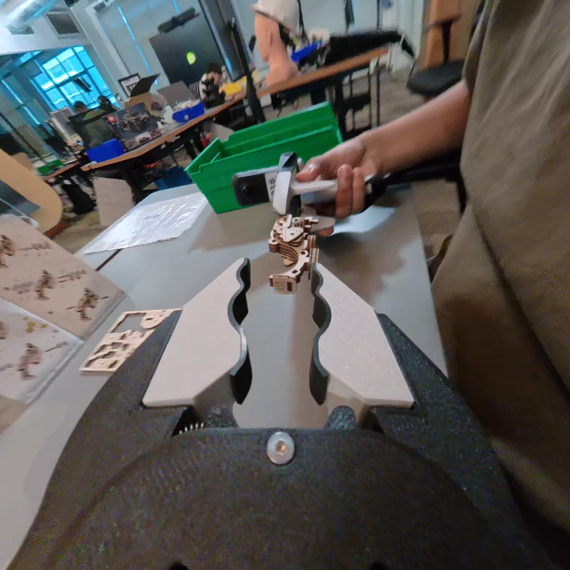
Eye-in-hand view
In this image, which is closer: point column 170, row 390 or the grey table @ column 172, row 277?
point column 170, row 390

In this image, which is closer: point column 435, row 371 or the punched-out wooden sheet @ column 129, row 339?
point column 435, row 371

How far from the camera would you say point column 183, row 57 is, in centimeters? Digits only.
484.1

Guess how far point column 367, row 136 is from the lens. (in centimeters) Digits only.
32.1

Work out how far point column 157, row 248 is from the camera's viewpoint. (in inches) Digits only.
19.1

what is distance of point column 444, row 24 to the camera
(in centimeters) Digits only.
163.0

